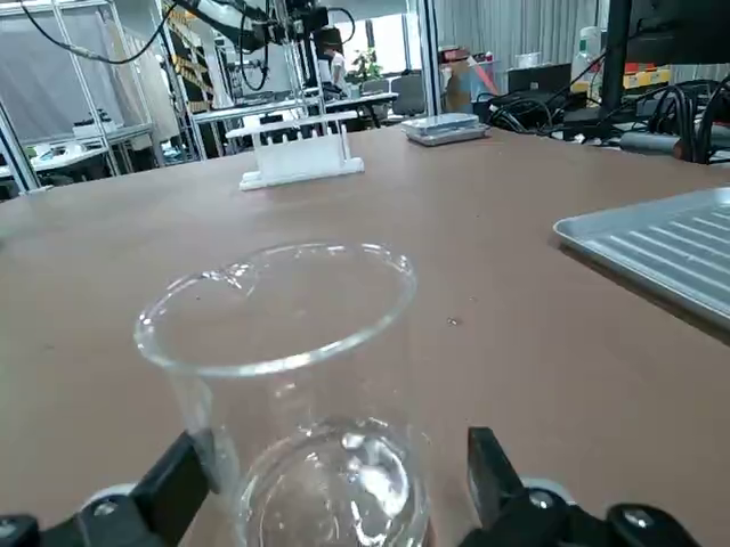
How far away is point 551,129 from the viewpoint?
86.1 centimetres

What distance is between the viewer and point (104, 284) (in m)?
0.445

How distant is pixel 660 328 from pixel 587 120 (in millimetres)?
722

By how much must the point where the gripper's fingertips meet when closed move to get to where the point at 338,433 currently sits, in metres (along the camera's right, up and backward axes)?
(-0.002, -0.005, -0.012)

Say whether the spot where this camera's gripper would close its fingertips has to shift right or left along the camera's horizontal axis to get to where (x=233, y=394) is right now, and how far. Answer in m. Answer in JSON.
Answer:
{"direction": "left", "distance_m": 0.037}

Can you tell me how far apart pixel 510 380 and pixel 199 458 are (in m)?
0.155

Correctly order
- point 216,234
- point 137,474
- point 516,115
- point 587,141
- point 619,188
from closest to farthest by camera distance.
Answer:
point 137,474 < point 619,188 < point 216,234 < point 587,141 < point 516,115

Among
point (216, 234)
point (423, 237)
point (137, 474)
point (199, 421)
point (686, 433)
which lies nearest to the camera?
point (199, 421)

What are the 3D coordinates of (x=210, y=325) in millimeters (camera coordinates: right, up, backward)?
(-66, -21, -186)

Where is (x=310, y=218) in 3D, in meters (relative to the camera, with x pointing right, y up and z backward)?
(-0.070, 0.072, -0.556)

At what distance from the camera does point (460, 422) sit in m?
0.203

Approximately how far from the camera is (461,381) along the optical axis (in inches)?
9.01

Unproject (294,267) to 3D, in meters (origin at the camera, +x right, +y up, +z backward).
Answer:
(-0.032, 0.004, -0.197)

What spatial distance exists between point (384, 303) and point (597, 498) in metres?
0.114

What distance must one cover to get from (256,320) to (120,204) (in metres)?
0.794

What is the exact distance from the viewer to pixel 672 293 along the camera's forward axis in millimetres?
259

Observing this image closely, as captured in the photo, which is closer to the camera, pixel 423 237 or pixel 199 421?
pixel 199 421

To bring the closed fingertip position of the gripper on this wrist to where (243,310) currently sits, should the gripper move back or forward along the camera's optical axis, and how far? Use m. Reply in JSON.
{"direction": "forward", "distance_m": 0.036}

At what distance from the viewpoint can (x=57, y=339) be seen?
0.344m

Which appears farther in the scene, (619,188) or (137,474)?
(619,188)

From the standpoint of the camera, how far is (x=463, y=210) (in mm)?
494

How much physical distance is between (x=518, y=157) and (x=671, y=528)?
2.247ft

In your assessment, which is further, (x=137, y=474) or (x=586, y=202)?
(x=586, y=202)

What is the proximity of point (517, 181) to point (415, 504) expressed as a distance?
0.494 metres

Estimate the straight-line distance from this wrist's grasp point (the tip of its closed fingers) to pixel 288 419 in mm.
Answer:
21

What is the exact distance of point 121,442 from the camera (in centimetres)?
22.2

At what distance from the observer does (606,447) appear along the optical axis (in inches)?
7.01
